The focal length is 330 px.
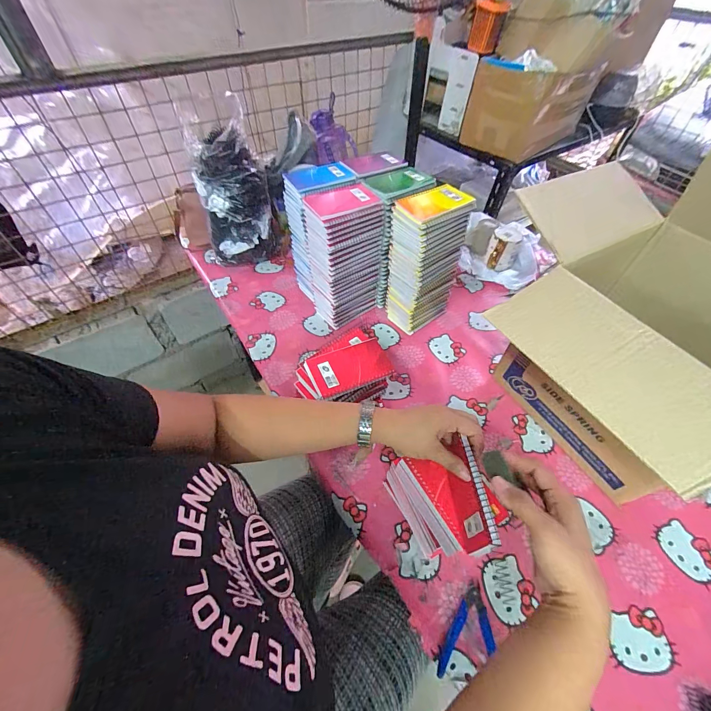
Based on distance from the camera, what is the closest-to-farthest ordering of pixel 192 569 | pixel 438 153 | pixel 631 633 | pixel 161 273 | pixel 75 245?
pixel 192 569 < pixel 631 633 < pixel 75 245 < pixel 161 273 < pixel 438 153

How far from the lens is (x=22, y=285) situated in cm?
89.9

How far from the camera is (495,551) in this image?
1.693 feet

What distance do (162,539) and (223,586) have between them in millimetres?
61

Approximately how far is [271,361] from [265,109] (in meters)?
0.796

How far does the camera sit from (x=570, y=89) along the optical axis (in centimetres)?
93.6

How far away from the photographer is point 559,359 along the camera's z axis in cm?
42.5

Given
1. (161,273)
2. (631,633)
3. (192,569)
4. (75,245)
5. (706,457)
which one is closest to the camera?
(192,569)

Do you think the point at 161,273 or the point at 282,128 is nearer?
the point at 282,128

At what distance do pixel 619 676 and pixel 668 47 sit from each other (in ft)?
6.227

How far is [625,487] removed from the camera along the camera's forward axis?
0.533m

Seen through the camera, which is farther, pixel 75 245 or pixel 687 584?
pixel 75 245

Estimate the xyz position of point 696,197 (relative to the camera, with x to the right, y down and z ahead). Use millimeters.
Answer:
(542, -251, 527)

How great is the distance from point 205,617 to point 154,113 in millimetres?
1051

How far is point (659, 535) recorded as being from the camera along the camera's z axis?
534mm

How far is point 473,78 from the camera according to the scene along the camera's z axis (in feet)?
3.293

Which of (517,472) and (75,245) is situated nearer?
(517,472)

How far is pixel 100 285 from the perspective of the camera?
1024 millimetres

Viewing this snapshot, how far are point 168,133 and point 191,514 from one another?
0.974m

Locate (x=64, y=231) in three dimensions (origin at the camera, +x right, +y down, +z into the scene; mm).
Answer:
(-782, -334, 889)

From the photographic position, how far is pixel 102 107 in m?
0.764

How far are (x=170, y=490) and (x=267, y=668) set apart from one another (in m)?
0.143

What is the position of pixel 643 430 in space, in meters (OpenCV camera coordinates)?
(0.316, 0.082, 0.363)
